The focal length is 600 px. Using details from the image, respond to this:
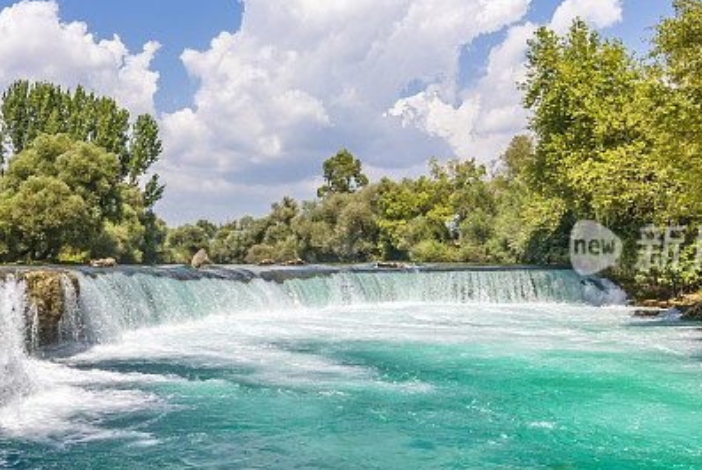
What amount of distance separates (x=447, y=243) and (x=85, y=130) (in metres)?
34.7

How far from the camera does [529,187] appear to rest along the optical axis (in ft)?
144

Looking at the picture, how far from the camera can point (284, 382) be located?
450 inches

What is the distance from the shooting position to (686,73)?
85.9 ft

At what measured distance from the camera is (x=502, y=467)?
24.0 feet

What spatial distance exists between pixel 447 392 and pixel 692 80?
19.0 meters

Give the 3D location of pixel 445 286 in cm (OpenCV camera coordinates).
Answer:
(426, 251, 2997)

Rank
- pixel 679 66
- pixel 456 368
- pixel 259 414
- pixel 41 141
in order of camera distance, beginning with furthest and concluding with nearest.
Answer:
pixel 41 141, pixel 679 66, pixel 456 368, pixel 259 414

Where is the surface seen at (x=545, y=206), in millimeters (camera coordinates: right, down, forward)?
(9954, -1442, 34393)

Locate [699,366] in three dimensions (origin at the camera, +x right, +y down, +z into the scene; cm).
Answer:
(737, 288, 1450)

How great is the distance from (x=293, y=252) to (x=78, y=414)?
56.7 metres

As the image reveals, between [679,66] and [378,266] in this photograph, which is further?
[378,266]

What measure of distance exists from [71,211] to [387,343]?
75.1 ft

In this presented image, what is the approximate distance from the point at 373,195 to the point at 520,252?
2233cm

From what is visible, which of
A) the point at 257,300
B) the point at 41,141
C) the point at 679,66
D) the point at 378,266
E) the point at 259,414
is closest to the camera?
the point at 259,414

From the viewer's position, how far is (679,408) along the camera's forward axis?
1061 cm

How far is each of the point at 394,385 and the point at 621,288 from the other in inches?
920

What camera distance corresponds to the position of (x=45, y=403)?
936 cm

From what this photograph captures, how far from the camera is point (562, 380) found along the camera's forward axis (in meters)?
12.6

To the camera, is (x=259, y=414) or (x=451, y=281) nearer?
(x=259, y=414)

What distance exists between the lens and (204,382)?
11.2 m

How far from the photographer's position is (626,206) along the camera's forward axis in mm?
29411

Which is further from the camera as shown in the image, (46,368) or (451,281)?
(451,281)
